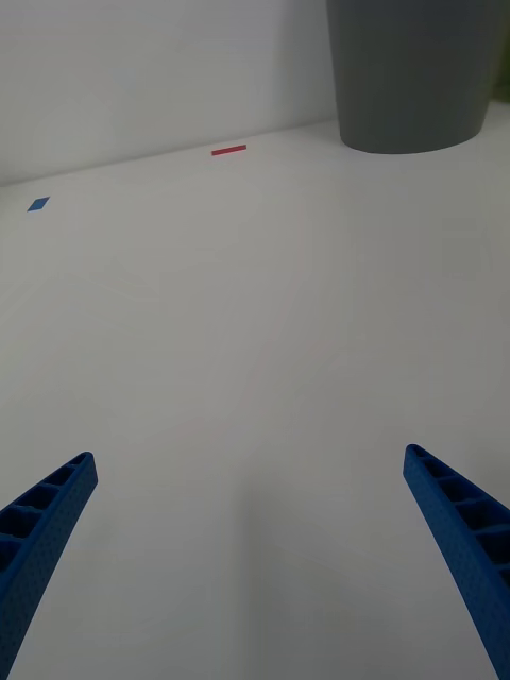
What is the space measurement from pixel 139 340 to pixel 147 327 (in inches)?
0.50

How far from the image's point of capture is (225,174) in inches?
18.81

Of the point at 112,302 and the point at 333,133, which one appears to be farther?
the point at 333,133

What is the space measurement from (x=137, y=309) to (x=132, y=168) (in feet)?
1.082

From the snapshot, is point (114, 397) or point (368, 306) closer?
point (114, 397)

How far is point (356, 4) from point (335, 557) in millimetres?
443

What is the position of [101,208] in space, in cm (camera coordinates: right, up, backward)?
(-16.8, 14.8, -46.1)

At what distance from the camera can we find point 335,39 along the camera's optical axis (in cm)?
42.2

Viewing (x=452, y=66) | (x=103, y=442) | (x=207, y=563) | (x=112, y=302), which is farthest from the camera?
(x=452, y=66)

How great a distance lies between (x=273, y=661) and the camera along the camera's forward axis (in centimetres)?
13.6

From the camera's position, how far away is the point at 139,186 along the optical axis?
1.618ft

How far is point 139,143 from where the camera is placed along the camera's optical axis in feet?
1.846

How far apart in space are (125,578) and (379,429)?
126 mm

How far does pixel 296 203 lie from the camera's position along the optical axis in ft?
1.280

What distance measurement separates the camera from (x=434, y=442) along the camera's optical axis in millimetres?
186

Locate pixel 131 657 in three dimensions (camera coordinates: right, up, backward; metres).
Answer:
(-0.042, -0.109, -0.144)

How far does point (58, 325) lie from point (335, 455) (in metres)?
0.222

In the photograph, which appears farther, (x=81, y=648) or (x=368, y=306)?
(x=368, y=306)

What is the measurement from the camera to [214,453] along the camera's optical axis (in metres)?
0.201

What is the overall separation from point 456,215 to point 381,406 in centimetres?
20.5

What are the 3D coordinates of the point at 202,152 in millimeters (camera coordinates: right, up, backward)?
(-68, 251, -551)

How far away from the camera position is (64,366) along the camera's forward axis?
0.268 m

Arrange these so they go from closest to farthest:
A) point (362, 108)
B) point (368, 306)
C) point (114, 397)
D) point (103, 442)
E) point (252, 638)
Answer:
point (252, 638) < point (103, 442) < point (114, 397) < point (368, 306) < point (362, 108)
